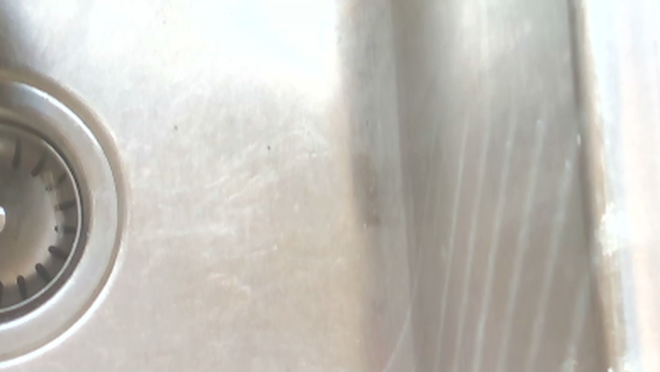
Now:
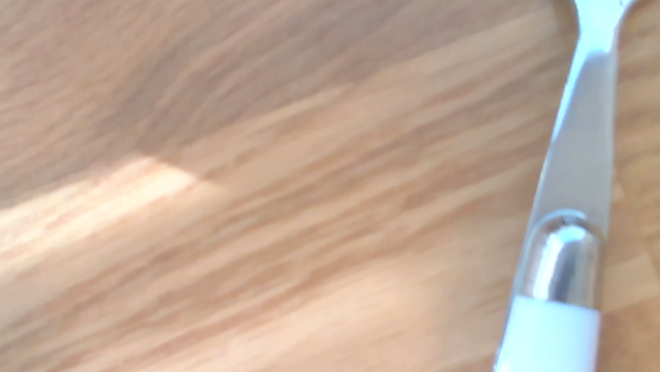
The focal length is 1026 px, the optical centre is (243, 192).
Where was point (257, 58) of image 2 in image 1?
out of view
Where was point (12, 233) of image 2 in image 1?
out of view
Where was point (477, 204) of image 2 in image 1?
out of view
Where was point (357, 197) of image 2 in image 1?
out of view
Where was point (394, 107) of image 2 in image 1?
out of view
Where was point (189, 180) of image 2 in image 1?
out of view
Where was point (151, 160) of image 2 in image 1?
out of view
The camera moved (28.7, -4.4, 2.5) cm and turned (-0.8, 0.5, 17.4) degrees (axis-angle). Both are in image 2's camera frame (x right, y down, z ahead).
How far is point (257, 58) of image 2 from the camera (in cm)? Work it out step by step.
In image 1: out of view, so can't triangulate
Estimated depth ≈ 16.6 cm
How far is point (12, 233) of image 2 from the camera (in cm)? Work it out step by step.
In image 1: out of view, so can't triangulate
Estimated depth ≈ 16.8 cm
